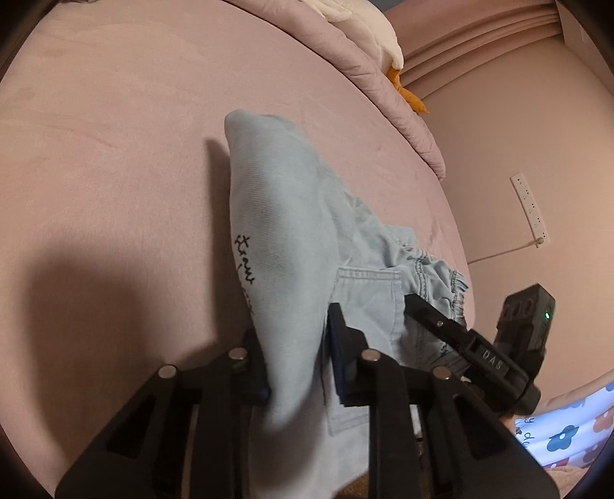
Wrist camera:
Does this frame include the pants? Return a boolean.
true
Compared with pixel (x=389, y=62), is pixel (x=365, y=222) farther from the camera? Return a boolean.
false
